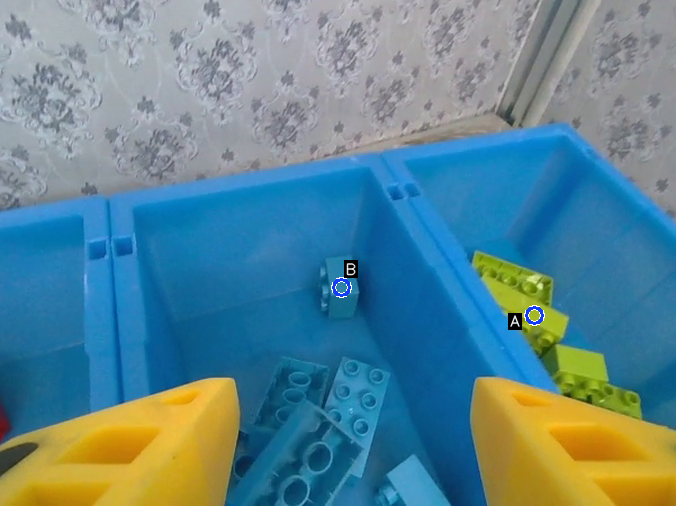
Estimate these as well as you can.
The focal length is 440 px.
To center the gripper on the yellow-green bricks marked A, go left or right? right
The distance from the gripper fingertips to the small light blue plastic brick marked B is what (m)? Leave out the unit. 0.204
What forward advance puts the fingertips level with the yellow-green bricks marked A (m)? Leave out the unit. 0.180
